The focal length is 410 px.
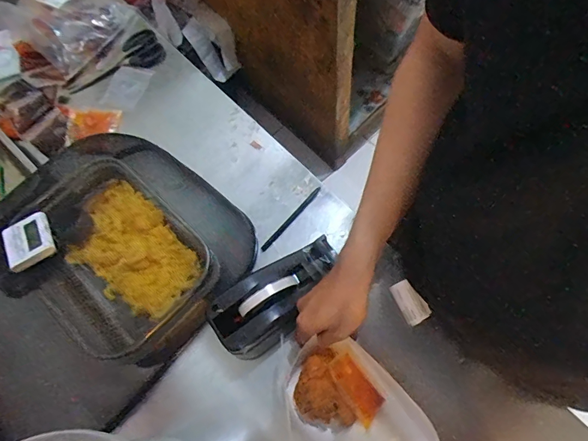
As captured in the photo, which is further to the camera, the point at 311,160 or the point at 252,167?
the point at 311,160

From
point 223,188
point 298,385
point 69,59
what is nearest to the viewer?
point 298,385

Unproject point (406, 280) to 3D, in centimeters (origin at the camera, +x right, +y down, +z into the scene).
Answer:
(15.7, 8.4, 57.6)

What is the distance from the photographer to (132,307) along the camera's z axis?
1.969ft

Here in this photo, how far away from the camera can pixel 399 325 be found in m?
0.574

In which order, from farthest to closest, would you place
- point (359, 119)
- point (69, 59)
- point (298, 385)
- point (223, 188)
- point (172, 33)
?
1. point (359, 119)
2. point (172, 33)
3. point (69, 59)
4. point (223, 188)
5. point (298, 385)

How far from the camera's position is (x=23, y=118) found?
75.0 cm

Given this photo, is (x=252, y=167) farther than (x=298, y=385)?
Yes

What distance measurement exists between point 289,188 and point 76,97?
0.448 metres

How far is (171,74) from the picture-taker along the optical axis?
30.59 inches

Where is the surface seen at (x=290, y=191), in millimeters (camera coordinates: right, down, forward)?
(-6, -47, 671)

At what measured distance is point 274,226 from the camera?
0.650m

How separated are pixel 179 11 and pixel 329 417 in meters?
1.257

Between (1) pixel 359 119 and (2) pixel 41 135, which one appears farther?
(1) pixel 359 119

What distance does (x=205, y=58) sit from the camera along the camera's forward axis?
1340mm

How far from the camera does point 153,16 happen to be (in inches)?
49.63

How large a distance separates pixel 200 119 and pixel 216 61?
2.434 feet

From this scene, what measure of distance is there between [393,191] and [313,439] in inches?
13.81

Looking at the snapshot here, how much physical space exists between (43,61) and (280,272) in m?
0.617

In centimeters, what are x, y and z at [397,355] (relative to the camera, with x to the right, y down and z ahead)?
(14.3, 18.6, 56.8)

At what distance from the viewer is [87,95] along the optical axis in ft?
2.522

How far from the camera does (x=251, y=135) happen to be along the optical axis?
2.330 feet

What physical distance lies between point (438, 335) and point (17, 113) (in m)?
0.809
